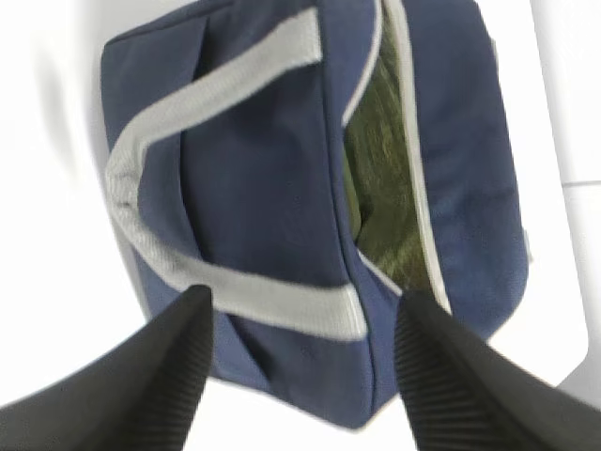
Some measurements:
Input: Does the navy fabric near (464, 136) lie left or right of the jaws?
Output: Right.
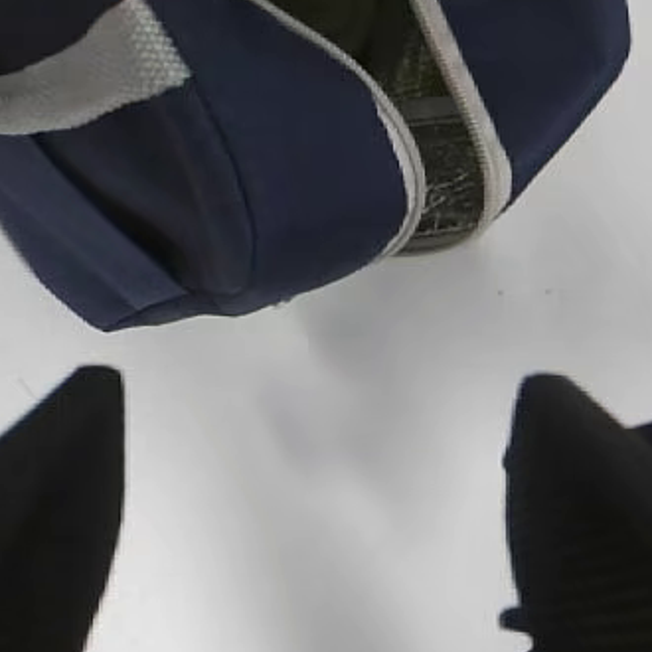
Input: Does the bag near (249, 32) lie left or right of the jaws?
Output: Left.
